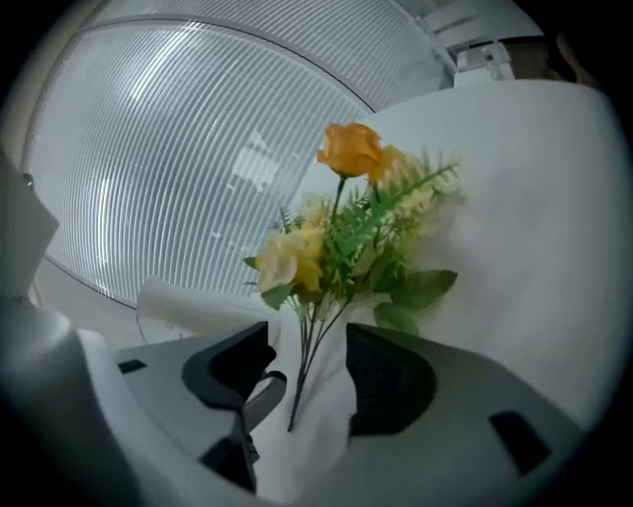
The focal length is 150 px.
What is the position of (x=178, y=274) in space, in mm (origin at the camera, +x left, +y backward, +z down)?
(469, -406, 82)

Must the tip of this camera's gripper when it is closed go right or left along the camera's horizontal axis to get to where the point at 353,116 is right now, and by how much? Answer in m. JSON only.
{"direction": "right", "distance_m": 0.142}

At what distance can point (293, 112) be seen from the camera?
0.353 meters

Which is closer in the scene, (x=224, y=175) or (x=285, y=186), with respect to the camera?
(x=224, y=175)

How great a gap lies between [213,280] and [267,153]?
45.3 cm

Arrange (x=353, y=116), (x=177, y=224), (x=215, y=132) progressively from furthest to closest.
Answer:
(x=353, y=116) > (x=177, y=224) > (x=215, y=132)

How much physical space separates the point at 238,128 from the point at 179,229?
1.132 feet

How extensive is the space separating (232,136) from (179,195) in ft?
0.749

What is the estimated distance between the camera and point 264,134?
0.355 metres

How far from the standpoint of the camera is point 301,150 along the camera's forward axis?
0.413 meters

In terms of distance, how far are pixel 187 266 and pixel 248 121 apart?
490mm

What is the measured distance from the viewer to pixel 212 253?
1.417ft

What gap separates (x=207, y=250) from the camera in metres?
0.421

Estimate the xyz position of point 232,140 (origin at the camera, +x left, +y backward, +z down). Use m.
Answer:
(0.229, -0.331, -0.309)

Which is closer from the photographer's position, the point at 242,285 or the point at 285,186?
the point at 285,186

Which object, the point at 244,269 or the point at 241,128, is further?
the point at 244,269

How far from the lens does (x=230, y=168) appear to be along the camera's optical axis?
362 millimetres

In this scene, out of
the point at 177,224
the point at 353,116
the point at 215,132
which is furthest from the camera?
the point at 353,116

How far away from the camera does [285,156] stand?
15.97 inches

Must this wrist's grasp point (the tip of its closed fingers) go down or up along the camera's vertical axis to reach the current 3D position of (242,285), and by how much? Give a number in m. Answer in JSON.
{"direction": "down", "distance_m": 0.075}

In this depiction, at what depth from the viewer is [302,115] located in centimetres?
36.5

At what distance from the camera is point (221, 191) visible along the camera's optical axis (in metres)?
0.376

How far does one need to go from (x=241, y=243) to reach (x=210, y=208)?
0.476 feet

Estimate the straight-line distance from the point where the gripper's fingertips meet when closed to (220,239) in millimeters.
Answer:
443

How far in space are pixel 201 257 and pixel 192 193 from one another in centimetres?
20.4

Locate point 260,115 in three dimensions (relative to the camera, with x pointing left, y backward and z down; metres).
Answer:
(0.155, -0.326, -0.386)

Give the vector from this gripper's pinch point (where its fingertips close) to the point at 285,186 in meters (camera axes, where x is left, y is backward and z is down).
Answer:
(0.086, -0.337, -0.254)
